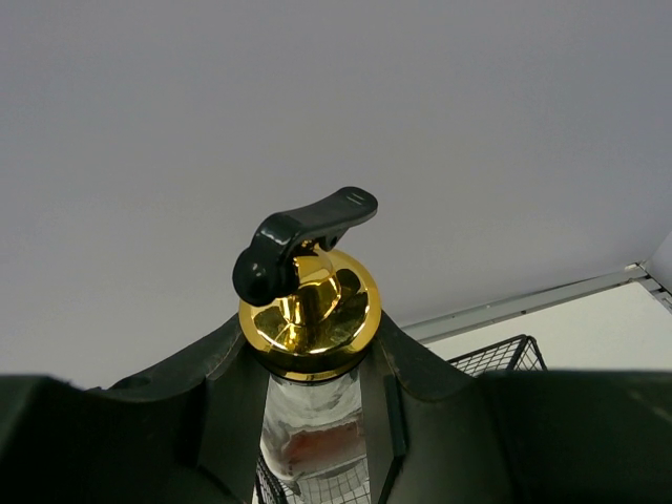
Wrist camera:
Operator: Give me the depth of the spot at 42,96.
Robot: 10.5 in
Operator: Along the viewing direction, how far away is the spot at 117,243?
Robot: 14.5 in
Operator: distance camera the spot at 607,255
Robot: 25.9 in
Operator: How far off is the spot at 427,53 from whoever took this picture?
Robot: 12.8 in
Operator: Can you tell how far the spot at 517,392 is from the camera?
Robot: 1.3 in
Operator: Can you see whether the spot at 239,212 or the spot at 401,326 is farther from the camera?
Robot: The spot at 401,326
